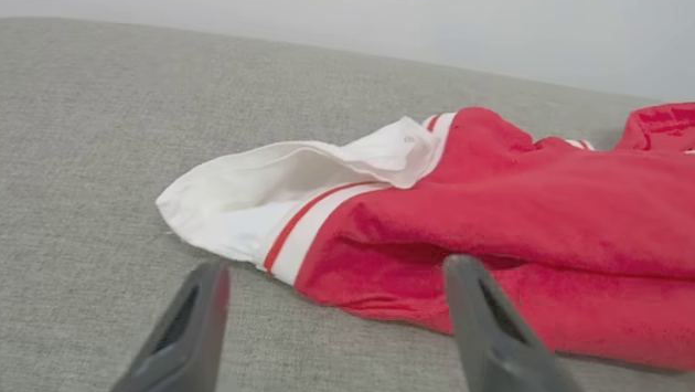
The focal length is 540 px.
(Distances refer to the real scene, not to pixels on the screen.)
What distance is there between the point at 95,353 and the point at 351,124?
18.7 centimetres

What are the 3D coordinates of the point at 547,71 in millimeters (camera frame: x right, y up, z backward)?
(205, 128, -561)

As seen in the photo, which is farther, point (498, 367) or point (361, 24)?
point (361, 24)

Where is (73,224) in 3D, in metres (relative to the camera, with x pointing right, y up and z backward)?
(-0.122, -0.013, -0.240)

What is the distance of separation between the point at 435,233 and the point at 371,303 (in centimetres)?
3.6

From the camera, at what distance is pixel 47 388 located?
0.18 meters

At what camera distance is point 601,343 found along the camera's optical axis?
19.7 centimetres

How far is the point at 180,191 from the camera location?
8.74 inches

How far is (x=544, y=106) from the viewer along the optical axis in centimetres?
36.9

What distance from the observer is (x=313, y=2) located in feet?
1.75

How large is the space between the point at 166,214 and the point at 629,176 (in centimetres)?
18.5

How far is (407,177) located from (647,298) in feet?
0.34

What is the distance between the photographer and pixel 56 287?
0.701 feet

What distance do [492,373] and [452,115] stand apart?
0.22m

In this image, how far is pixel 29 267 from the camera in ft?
0.72

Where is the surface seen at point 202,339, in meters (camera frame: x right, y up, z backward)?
(-0.023, -0.023, -0.085)

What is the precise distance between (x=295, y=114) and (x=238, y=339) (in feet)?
0.53

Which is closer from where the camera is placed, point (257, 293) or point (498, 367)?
point (498, 367)

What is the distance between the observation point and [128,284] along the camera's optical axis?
217mm

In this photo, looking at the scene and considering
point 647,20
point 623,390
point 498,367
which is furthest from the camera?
point 647,20

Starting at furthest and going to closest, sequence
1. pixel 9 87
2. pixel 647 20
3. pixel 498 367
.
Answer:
1. pixel 647 20
2. pixel 9 87
3. pixel 498 367

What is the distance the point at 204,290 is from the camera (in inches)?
3.74
